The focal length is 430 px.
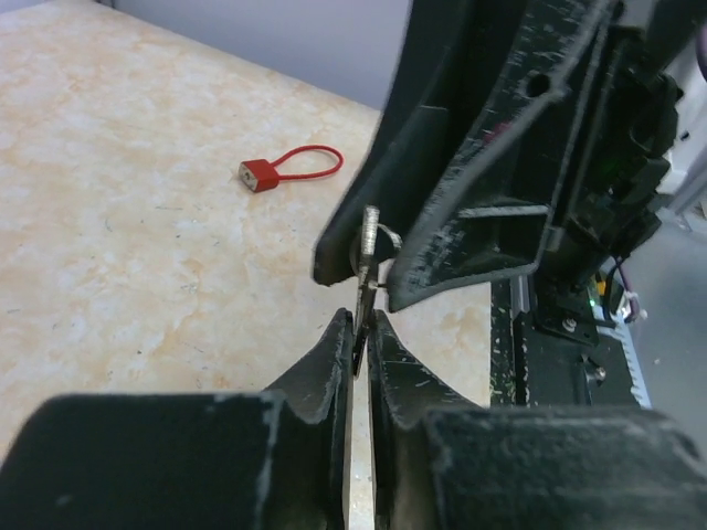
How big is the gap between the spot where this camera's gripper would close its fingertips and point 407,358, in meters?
0.049

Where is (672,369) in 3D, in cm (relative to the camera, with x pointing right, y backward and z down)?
(33.1, -45.1, 11.0)

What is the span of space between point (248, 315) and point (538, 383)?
0.860 feet

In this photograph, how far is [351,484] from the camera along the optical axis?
0.286m

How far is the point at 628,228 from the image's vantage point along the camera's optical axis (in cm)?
39.5

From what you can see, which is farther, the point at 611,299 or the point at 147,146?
the point at 611,299

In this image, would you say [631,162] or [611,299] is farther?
[611,299]

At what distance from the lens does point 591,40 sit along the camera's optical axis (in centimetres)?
13.5

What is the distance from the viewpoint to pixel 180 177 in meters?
0.445

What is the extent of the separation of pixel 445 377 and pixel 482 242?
0.785ft

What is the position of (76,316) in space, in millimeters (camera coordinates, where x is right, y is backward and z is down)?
(-205, -310, 37)

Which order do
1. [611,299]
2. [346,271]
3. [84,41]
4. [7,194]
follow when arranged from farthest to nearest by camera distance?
[84,41] → [611,299] → [7,194] → [346,271]

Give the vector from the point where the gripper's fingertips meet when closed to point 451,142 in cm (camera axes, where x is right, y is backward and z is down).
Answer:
(3.4, -1.4, -6.6)

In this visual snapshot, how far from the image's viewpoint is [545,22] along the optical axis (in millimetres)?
131

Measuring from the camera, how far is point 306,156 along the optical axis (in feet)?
1.761

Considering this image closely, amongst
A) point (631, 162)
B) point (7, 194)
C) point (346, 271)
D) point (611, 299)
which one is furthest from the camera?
point (611, 299)

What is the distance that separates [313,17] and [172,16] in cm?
24.1

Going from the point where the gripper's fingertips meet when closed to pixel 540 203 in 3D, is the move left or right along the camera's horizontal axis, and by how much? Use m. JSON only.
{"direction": "right", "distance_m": 0.063}

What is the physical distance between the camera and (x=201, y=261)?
0.377 m

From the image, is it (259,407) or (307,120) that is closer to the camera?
(259,407)

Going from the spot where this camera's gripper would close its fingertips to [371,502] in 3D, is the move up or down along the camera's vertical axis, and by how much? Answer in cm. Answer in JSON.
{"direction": "down", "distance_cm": 13.6}

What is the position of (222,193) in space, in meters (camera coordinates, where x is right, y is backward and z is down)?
(-0.141, -0.446, -0.074)

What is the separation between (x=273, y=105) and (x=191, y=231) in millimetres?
284

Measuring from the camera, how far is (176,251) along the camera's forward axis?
0.377 m

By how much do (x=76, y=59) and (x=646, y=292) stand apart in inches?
30.82

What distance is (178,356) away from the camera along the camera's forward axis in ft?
1.020

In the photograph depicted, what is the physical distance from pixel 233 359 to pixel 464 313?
22.4 cm
